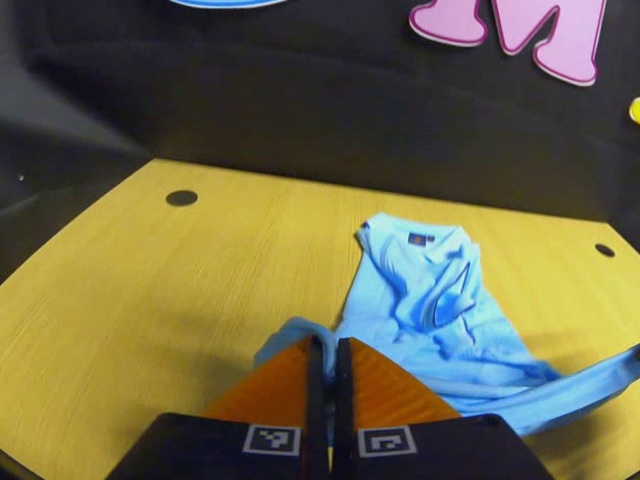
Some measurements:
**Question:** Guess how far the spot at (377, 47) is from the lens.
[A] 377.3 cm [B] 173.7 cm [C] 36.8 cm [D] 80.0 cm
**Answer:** C

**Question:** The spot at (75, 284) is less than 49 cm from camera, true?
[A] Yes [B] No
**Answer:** A

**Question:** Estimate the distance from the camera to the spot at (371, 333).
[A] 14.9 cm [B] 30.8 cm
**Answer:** B

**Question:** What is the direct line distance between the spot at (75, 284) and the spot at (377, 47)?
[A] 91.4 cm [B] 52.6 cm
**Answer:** B

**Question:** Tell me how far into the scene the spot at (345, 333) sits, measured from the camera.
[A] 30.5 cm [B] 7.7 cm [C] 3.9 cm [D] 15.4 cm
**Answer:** A

